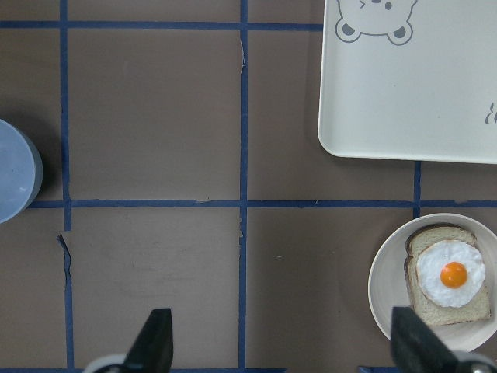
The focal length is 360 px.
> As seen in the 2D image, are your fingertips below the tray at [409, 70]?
Yes
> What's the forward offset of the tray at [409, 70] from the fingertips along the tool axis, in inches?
Approximately 13.7 in
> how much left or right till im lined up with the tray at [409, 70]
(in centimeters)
Right: 19.9 cm
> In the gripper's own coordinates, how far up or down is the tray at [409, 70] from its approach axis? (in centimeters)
Up: 17.8 cm
